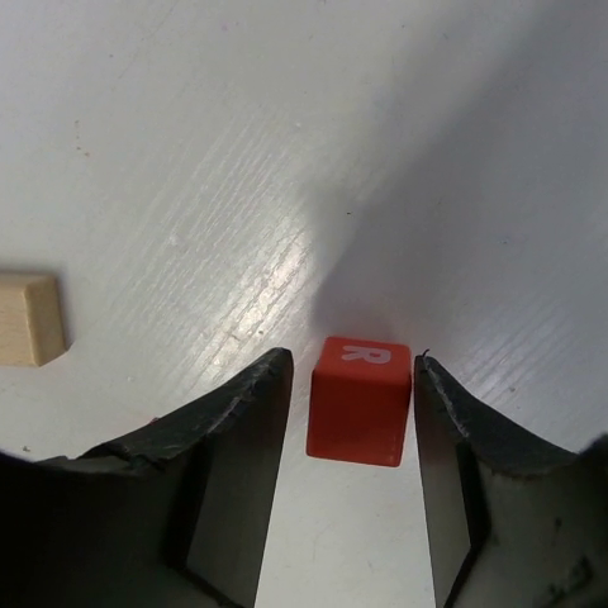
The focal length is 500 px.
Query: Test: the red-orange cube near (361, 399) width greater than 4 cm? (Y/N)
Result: N
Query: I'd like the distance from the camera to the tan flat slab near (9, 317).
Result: 16 cm
